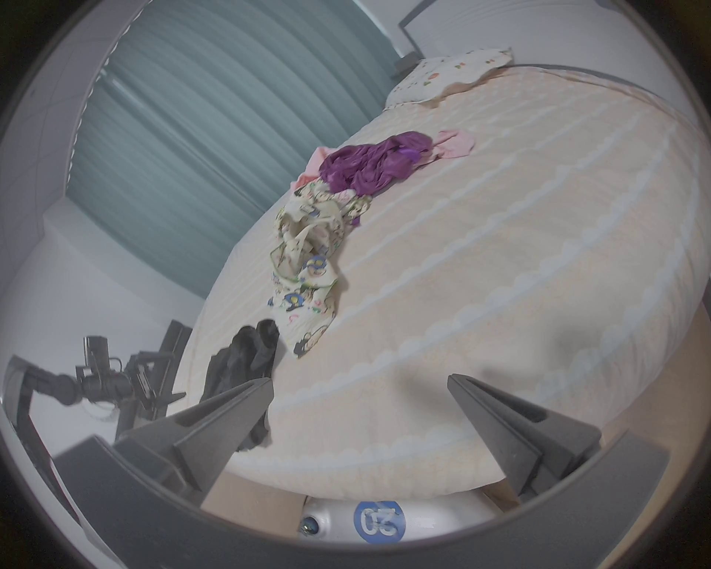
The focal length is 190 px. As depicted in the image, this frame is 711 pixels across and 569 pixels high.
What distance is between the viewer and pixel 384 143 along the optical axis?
31.1cm

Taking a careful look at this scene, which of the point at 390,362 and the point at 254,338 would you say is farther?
the point at 254,338

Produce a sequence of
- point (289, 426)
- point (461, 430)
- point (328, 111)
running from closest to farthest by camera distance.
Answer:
point (461, 430), point (289, 426), point (328, 111)

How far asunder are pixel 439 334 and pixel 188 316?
9.338 feet

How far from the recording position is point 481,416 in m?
0.058

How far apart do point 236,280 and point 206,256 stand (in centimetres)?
164.3

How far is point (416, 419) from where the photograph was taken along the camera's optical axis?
0.125m

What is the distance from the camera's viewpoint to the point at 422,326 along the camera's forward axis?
6.54 inches

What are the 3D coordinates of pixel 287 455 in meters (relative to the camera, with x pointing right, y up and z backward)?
(-0.078, -0.195, -0.168)

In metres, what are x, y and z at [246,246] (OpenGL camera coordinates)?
(-0.628, 0.226, -1.009)

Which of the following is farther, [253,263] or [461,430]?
[253,263]

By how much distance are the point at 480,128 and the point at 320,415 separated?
0.526 metres

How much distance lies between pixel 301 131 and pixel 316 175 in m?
1.250

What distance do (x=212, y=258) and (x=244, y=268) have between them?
163.0cm

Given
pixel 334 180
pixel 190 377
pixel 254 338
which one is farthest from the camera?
pixel 190 377

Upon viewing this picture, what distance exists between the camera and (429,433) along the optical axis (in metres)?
0.115

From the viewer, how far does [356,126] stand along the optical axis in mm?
1239

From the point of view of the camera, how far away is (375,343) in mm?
188

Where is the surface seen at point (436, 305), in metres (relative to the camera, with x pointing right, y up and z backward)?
(0.075, -0.019, -0.168)

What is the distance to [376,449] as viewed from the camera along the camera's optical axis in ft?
0.419

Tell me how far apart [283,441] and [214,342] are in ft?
1.622

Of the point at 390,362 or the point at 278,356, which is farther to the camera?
the point at 278,356

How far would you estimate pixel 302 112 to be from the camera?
1.103 metres
